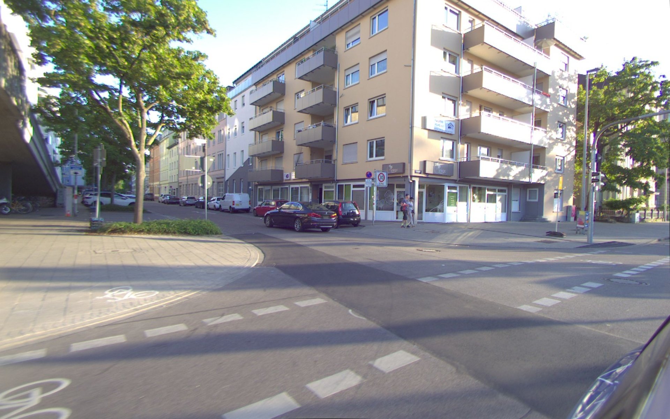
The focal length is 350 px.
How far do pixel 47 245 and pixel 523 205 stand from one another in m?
30.1

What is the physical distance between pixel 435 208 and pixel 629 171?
66.2 feet

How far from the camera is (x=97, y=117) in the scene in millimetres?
16021

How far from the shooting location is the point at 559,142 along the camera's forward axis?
28437mm

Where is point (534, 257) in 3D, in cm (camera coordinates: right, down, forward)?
(577, 142, 980)

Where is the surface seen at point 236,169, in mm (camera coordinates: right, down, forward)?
(-12166, -4437, 44962)

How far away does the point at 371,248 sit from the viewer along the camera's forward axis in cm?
1096

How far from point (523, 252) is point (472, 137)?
1466 centimetres

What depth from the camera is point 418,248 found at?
1135 cm

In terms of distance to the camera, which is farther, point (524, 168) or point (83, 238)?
point (524, 168)

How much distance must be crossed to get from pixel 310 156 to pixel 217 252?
833 inches

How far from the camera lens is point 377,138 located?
2347cm

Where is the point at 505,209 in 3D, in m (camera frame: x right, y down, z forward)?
(13.51, 0.32, 26.71)

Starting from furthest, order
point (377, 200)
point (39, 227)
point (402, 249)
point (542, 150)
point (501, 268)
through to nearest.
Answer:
point (542, 150) → point (377, 200) → point (39, 227) → point (402, 249) → point (501, 268)

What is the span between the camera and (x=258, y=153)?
3767 centimetres

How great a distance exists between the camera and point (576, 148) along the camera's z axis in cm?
3035

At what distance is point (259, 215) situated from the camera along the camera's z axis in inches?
1104

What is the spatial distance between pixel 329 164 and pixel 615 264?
19856mm

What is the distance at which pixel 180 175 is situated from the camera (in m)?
71.8

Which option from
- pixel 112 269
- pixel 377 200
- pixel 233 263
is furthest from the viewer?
pixel 377 200

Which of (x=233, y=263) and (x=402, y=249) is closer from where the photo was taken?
(x=233, y=263)

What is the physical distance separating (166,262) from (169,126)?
10189 mm

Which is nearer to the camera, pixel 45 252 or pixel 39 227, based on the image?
pixel 45 252
